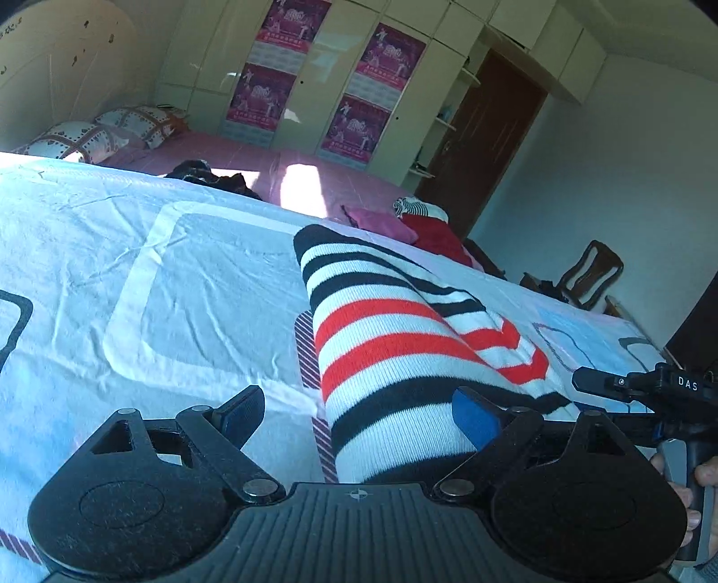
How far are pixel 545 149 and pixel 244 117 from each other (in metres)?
2.83

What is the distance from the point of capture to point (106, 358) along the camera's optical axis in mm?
170

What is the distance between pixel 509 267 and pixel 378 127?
1839mm

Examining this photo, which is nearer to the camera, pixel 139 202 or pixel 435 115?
pixel 139 202

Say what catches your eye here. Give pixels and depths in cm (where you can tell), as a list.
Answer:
- pink cloth (377, 220): 127.7 cm
- bed (135, 251): 26.4 cm
- red garment (435, 233): 141.9 cm
- folded sweater (386, 350)

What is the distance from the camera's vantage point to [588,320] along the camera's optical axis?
0.73 m

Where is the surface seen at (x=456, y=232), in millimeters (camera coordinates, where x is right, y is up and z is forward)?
(1071, 870, 3593)

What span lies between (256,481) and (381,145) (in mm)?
2646

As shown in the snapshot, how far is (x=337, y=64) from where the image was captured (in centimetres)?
188.0

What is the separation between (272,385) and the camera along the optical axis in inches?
8.80

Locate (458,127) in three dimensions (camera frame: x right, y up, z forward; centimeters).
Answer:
(93.3, 175.1, 277.7)

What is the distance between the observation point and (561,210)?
8.431 ft

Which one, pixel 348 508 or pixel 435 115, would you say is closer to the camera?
pixel 348 508

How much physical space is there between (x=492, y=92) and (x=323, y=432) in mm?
3471

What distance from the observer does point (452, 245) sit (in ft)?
4.57

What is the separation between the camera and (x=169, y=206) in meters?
0.34

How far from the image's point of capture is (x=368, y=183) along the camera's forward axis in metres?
1.81

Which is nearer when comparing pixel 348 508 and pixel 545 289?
pixel 348 508
